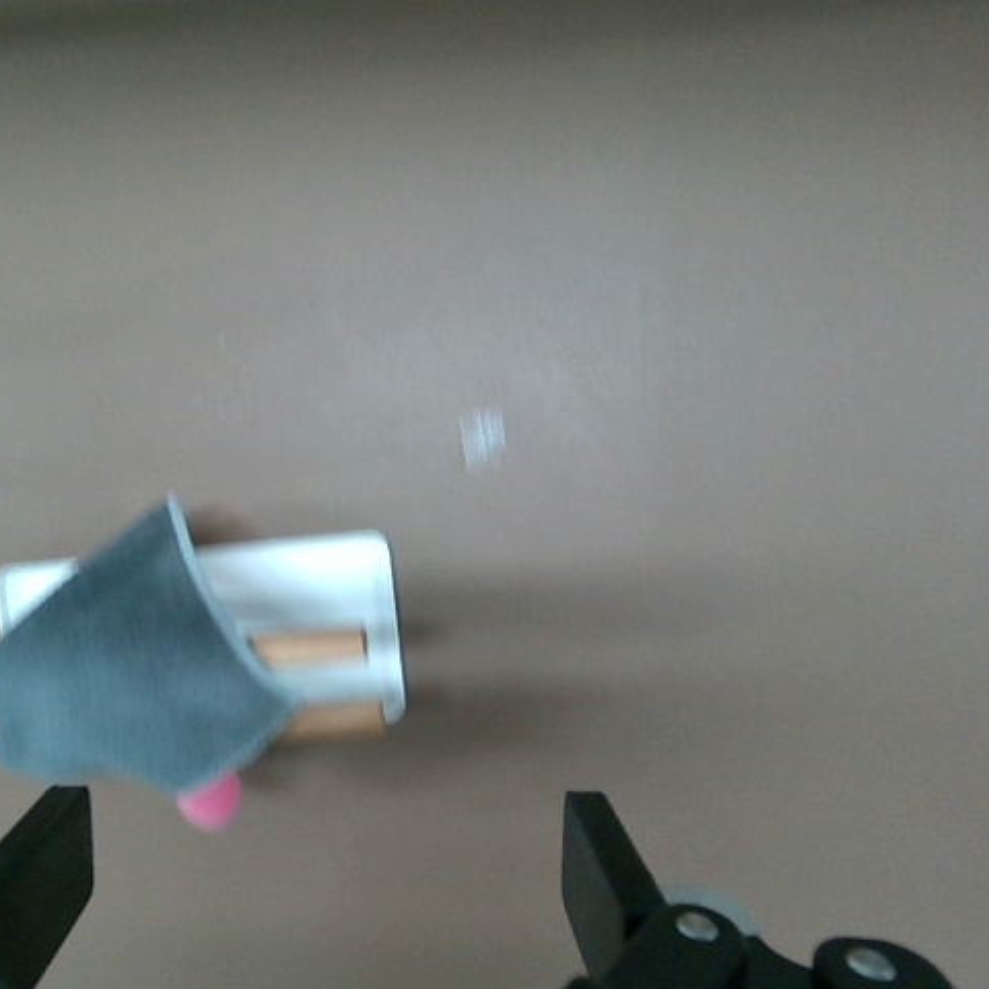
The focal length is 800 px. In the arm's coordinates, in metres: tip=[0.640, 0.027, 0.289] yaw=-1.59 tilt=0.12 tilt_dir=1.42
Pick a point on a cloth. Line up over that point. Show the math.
Cloth: at (130, 678)
Spot straight below the gripper: (426, 573)
Error right in the picture: about -0.117 m
Error up in the picture: about -0.023 m
Picture right, in the arm's axes = (cos(yaw), sin(yaw)) = (cos(-1.59), sin(-1.59)) = (-0.019, -1.000)
Picture up, in the arm's axes = (-sin(yaw), cos(yaw)) = (1.000, -0.019)
Move = error right * picture right + error up * picture up = -0.117 * (-0.019, -1.000) + (-0.023) * (1.000, -0.019) = (-0.021, 0.117) m
Goal = tip + move = (0.640, 0.027) + (-0.021, 0.117) = (0.619, 0.144) m
Length of the move = sqrt((-0.021)^2 + 0.117^2) = 0.119 m
Lined up before the move (within 0.02 m)? 0.119 >= 0.02, so no
